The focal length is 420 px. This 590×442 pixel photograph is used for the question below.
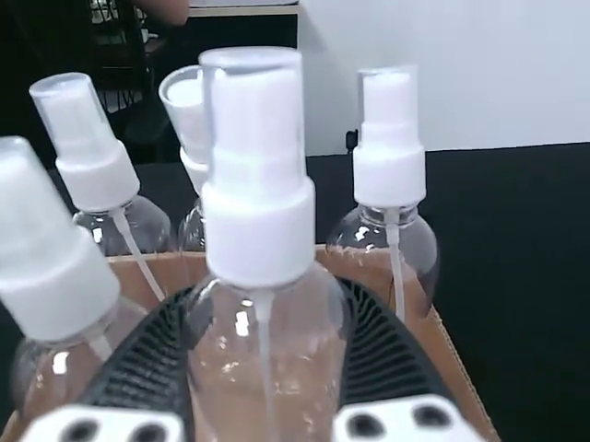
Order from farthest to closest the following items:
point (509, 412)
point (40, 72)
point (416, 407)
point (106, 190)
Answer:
point (40, 72) > point (509, 412) > point (106, 190) > point (416, 407)

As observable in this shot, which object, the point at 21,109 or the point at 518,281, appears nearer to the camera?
the point at 518,281

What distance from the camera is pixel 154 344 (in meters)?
0.10

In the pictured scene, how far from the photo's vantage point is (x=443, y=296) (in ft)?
0.80

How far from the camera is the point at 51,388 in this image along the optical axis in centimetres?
10.2

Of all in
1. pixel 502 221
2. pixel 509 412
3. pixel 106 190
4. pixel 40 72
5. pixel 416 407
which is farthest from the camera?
pixel 40 72

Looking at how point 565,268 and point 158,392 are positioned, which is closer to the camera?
point 158,392

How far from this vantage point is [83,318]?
0.10 meters

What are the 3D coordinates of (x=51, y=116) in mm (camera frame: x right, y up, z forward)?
(-71, 30, 124)

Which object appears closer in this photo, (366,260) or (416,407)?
(416,407)

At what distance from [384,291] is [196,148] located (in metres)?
0.08

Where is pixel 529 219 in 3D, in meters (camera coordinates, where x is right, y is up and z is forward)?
(0.166, -0.002, 0.293)

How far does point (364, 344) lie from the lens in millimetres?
97

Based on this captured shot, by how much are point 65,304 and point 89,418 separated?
0.091 feet

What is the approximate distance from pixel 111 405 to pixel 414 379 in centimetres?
6.0

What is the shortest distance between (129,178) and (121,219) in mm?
15

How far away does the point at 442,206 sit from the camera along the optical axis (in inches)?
12.11

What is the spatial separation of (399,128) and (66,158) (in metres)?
0.10

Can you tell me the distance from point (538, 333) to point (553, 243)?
79mm

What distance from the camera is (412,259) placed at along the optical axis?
14.9cm

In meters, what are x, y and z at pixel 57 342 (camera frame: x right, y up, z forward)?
(-0.054, -0.029, 0.097)

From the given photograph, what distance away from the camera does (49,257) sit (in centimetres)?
8.7

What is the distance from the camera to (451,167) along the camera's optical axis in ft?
1.14
